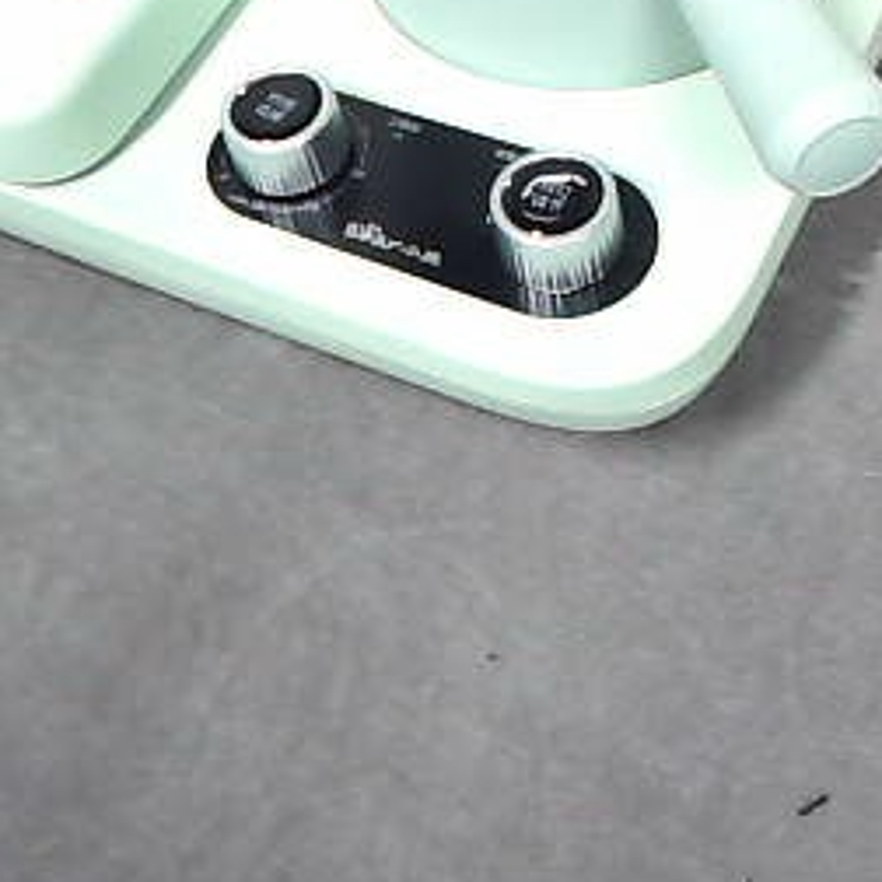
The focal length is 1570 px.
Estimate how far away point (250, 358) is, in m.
0.476
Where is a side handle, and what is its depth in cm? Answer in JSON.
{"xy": [820, 113], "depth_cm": 34.5}
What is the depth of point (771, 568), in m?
0.408
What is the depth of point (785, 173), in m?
0.352
